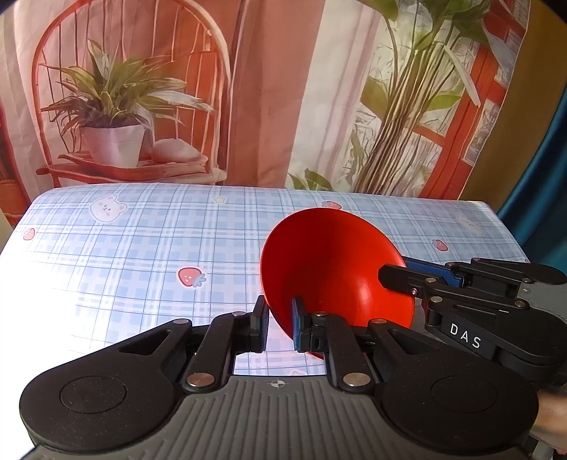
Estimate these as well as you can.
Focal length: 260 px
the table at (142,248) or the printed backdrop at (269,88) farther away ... The printed backdrop.
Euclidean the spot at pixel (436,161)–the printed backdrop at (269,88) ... 32.0 cm.
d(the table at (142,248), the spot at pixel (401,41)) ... 43.4 cm.
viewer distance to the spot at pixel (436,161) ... 41.4 cm.
